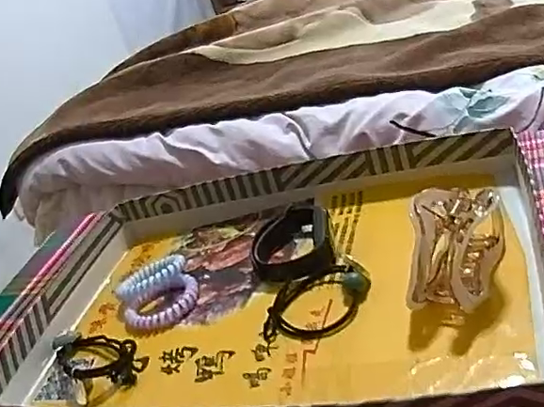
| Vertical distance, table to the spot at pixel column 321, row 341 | 0mm |
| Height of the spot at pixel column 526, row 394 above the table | 31mm |
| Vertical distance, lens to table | 201mm |
